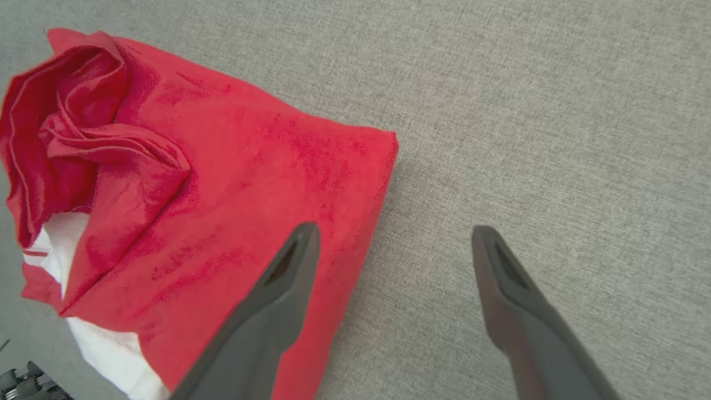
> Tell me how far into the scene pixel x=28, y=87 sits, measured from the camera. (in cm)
18.0 cm.
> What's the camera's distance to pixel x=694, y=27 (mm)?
160 mm.
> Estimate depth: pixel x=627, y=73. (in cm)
16.4 cm.
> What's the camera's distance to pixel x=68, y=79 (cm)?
18.7 cm.
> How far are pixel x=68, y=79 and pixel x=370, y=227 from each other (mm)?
161 mm.
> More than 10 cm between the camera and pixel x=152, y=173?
Yes.
